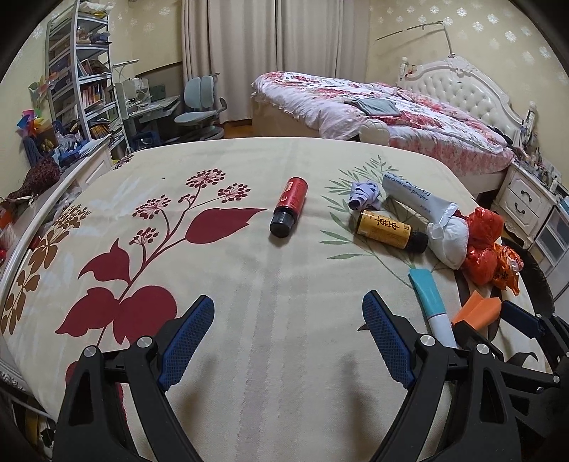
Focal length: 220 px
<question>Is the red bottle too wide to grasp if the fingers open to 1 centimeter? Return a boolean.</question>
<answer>True</answer>
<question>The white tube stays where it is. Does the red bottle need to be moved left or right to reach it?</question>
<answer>Right.</answer>
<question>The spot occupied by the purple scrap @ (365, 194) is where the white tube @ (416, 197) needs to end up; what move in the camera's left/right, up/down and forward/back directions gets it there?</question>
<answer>Left 5.3 centimeters; up 0.4 centimeters; forward 1.8 centimeters.</answer>
